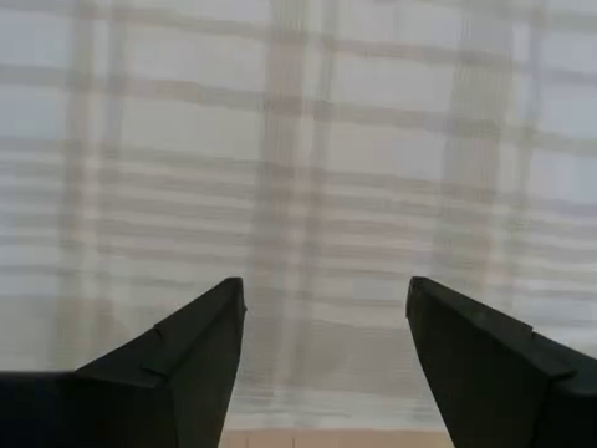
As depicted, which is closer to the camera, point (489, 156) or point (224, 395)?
point (224, 395)

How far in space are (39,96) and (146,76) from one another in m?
0.035

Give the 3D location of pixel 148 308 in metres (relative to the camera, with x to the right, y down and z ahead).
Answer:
(-0.052, 0.029, 0.135)

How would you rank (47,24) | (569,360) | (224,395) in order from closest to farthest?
1. (569,360)
2. (224,395)
3. (47,24)

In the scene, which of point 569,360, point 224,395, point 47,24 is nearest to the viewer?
point 569,360

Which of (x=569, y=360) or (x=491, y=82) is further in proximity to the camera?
(x=491, y=82)

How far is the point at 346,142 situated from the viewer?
0.455 feet

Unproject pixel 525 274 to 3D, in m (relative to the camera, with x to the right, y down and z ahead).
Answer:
(0.084, 0.019, 0.152)

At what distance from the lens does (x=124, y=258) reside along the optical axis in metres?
0.133

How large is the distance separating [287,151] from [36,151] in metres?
0.082

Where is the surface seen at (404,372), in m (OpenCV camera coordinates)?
(0.039, 0.055, 0.150)

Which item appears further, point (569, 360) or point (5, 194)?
point (5, 194)

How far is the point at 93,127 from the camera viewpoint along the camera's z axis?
12.7 cm

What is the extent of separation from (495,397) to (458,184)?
0.298 ft

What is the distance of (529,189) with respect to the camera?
14.9 centimetres

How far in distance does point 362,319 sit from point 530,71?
105 millimetres

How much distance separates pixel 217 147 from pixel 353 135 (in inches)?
1.83

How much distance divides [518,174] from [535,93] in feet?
0.094

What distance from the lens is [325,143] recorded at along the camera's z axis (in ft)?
0.452

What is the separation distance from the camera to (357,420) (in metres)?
0.149

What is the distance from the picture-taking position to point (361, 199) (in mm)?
142

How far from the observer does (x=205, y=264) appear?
137 mm

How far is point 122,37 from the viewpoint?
12.6cm
